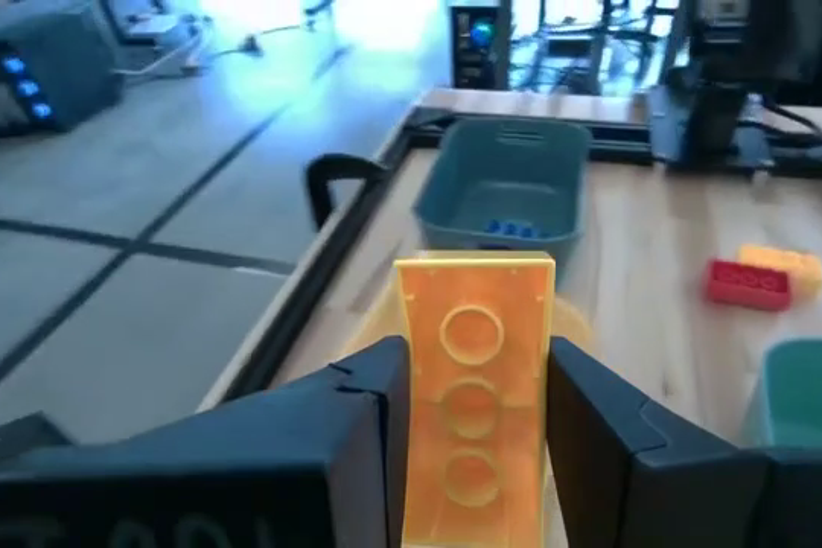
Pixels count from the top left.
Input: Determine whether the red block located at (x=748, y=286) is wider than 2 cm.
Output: yes
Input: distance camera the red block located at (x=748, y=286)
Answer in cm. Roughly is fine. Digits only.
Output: 40
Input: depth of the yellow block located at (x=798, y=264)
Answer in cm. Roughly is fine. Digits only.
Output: 41
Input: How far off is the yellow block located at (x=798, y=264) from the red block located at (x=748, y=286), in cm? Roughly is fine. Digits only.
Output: 5
